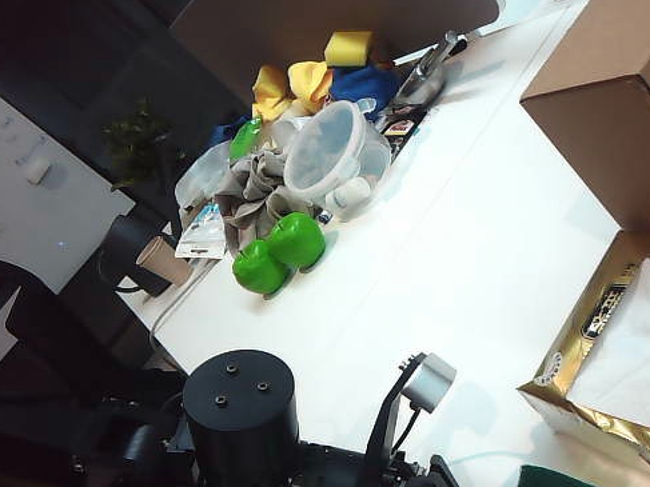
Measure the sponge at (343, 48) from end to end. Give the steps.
True size ≈ 8.1 cm
Edge pixels: (326, 48), (370, 48)
Size in the image = 370 − 326 = 44 px
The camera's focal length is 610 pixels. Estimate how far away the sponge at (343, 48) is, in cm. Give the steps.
Distance = focal length × true size ÷ size in the image = 610 × 8.1 ÷ 44 = 112.3 cm
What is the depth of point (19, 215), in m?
3.395
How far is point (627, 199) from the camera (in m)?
0.381
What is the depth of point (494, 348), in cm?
51.4
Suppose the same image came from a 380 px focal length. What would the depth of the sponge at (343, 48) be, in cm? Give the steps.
Distance = focal length × true size ÷ size in the image = 380 × 8.1 ÷ 44 = 70.0 cm
